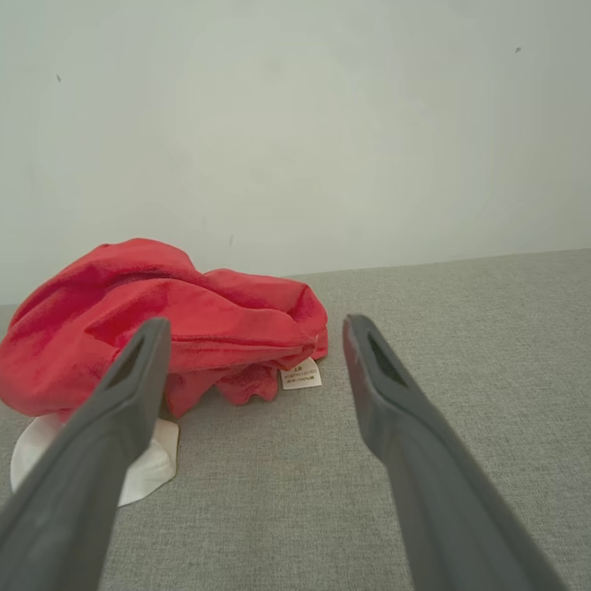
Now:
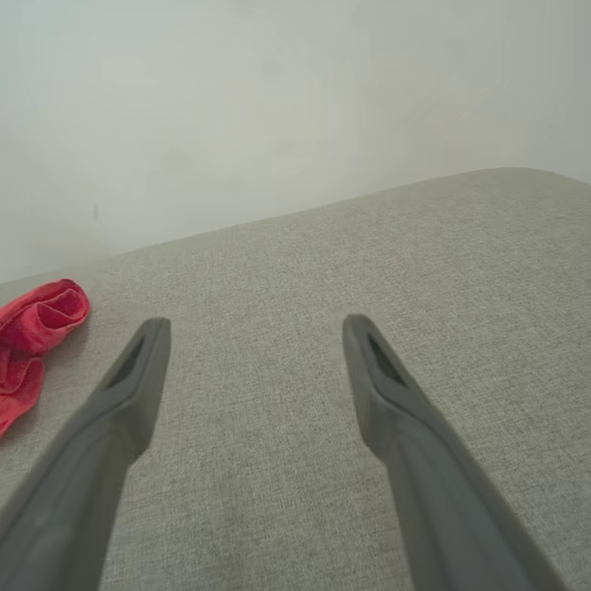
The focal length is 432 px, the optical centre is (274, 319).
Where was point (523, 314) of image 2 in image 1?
out of view
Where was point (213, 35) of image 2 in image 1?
[364, 103]
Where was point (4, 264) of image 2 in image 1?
hidden
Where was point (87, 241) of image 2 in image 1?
[219, 264]
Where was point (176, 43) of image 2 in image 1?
[331, 107]
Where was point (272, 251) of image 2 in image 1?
[404, 299]
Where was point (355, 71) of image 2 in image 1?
[489, 144]
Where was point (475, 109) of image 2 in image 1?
out of view
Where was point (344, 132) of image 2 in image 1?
[469, 197]
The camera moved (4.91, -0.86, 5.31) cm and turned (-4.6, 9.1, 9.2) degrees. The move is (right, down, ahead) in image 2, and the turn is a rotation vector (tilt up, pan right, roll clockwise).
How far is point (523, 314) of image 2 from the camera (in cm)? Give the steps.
Match in image 1: out of view, so can't triangulate
Estimated depth ≈ 23.0 cm
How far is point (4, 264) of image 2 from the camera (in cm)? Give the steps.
Match in image 1: hidden, so can't triangulate
Estimated depth ≈ 56.8 cm
